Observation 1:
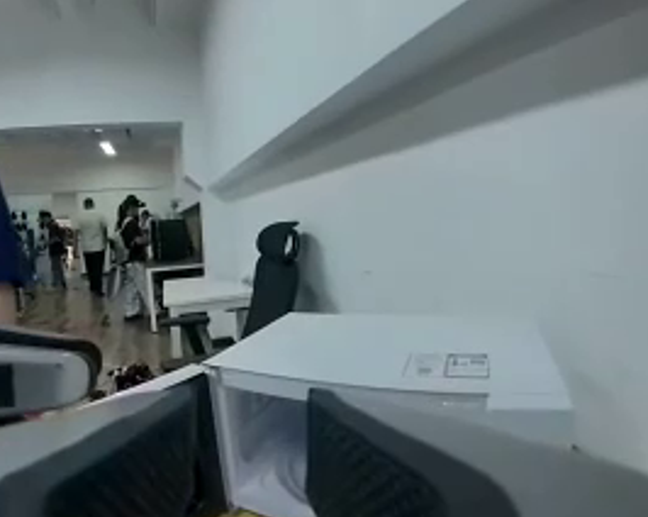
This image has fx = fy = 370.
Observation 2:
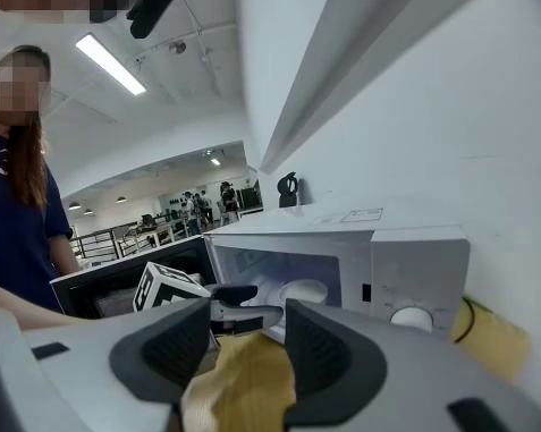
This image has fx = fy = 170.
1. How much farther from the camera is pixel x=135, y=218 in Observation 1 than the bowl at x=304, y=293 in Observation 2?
3.70 meters
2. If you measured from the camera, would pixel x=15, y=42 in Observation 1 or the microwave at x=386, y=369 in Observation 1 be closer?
the microwave at x=386, y=369 in Observation 1
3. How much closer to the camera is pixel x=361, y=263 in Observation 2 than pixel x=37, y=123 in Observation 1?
2.30 meters
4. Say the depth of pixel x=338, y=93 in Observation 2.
0.62 meters
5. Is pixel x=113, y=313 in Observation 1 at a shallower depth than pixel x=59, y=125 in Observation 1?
no
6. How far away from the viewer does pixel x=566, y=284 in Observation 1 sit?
0.61 meters
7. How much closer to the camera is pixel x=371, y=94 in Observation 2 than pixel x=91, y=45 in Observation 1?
2.15 meters
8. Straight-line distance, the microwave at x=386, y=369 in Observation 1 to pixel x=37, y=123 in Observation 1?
3.51 meters
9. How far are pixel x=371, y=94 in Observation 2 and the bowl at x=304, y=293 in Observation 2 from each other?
0.62 meters
